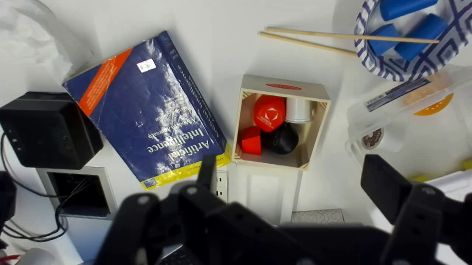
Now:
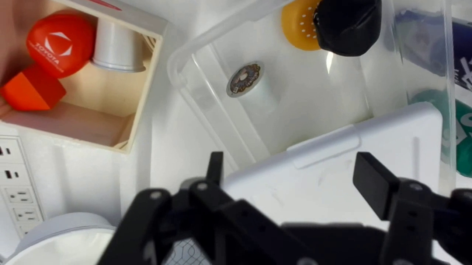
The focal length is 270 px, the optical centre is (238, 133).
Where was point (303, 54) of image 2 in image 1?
[414, 116]
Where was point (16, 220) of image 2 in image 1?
hidden
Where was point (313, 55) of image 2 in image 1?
[423, 116]
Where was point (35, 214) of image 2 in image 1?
hidden
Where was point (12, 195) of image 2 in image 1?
hidden
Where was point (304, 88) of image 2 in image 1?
[415, 138]
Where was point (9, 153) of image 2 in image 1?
[220, 180]
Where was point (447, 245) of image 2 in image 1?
on the gripper
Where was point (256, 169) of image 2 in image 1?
hidden
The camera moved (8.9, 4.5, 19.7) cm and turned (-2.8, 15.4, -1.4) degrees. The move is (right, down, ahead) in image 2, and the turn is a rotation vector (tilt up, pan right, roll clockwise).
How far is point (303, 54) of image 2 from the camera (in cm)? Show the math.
In image 1: (414, 116)
Lens distortion: small
Corrected for the turn = (414, 116) rotated by (2.8, -15.4, 1.4) degrees = (325, 108)
Parallax in y = 108 - 54 = 54 px
Pixels from centre = 108 - 133 = -25 px
Depth = (focal length · move down - pixels from centre · move ahead) / parallax = (270 · 4.5 - (-25) · 19.7) / 54 = (1215 - (-492.5)) / 54 = 1707.5 / 54 = 31.6 cm
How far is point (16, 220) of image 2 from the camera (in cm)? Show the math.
In image 1: hidden, so can't triangulate
Estimated depth ≈ 37.9 cm
